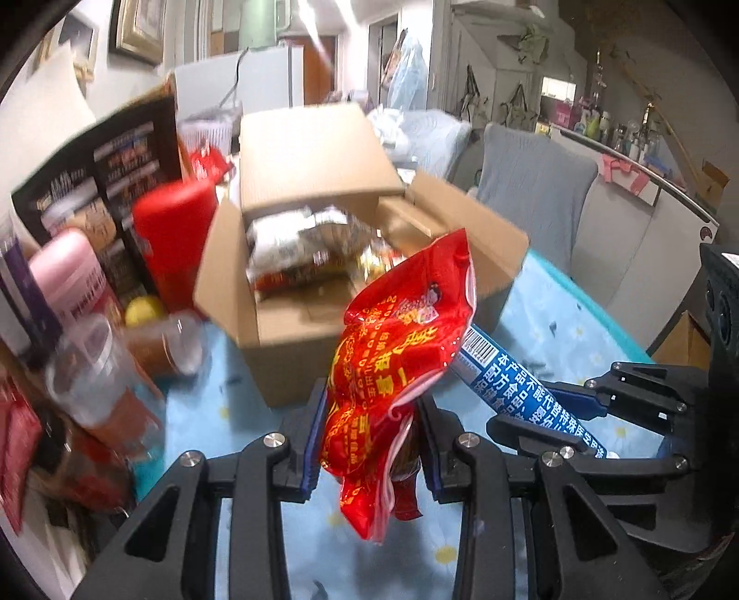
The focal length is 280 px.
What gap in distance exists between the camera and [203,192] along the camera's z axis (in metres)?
0.232

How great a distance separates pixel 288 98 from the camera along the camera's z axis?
2.581 ft

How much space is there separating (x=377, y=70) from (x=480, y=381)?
338.4 centimetres

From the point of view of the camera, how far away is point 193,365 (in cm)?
23.0

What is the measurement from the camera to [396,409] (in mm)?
75

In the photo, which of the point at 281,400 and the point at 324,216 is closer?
the point at 281,400

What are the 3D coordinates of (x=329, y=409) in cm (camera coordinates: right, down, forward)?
(-1.4, 3.5, 9.8)

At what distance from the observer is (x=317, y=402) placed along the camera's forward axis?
9.5 centimetres

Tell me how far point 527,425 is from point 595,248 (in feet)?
5.778

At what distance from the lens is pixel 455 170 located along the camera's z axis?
672 millimetres

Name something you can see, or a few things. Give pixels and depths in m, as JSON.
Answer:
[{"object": "tablecloth", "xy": [554, 323], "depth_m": 0.310}]

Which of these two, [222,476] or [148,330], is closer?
[222,476]

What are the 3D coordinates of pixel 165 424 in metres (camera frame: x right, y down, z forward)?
(-0.179, 0.099, 0.189)

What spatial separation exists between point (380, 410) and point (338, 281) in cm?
28.2

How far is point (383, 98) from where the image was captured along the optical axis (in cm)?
242.6

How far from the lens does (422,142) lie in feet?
2.399

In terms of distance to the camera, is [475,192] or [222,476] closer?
[222,476]

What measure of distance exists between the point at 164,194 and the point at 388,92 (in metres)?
2.239
